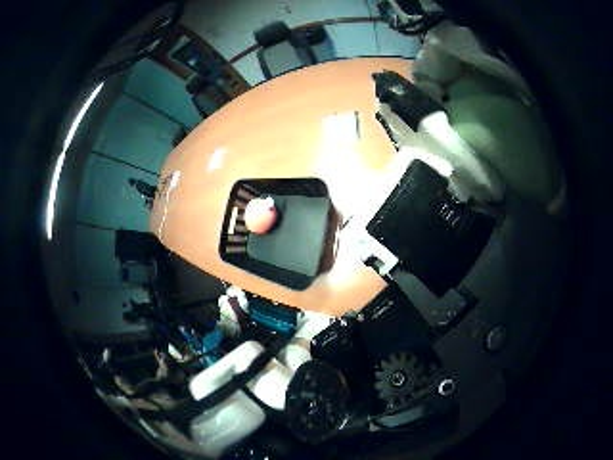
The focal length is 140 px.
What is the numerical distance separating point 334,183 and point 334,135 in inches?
8.51

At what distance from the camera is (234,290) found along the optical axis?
118.6 centimetres

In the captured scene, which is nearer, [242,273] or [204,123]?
[242,273]

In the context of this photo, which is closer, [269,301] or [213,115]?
[269,301]

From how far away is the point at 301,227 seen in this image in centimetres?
50.2

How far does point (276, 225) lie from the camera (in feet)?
1.78

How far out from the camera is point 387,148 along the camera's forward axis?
42.0cm

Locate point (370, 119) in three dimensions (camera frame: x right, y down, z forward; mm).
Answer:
(266, -423, 456)

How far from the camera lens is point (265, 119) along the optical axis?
27.30 inches

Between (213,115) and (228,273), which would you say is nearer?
(228,273)

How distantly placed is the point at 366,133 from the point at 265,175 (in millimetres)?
459

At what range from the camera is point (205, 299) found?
1.09 meters

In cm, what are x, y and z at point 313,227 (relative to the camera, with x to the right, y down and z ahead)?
(3.1, 0.5, 48.5)

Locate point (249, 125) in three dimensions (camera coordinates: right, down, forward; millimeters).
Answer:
(-336, -622, 742)

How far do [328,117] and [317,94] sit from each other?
0.722 ft

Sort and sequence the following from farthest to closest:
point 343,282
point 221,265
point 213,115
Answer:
point 213,115 → point 221,265 → point 343,282

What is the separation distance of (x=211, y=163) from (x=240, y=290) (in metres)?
1.07

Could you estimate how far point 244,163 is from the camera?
68.9 cm

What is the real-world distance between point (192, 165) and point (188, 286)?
2.44m

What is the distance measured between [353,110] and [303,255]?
638mm

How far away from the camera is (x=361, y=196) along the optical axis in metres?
0.44

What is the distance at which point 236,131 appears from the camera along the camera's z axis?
2.600 feet

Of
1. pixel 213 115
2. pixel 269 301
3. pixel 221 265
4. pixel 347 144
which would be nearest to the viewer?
pixel 347 144
